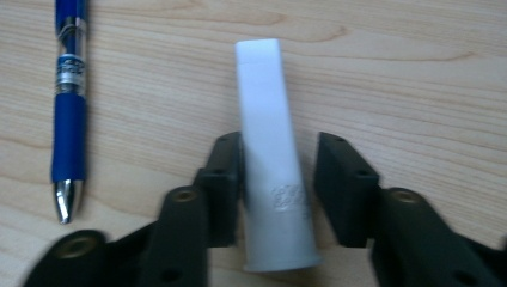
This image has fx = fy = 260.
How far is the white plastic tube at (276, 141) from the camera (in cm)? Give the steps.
Actual span: about 8.7 cm
Edges: (273, 40), (282, 269)
Span in the image = sqrt((282 - 273)^2 + (269 - 40)^2) = 229 px
Depth = focal length * actual span / span in the image = 260 * 8.7 / 229 = 9.9 cm
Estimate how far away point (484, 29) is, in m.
0.136
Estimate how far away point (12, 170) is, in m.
0.112
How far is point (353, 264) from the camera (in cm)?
10.1
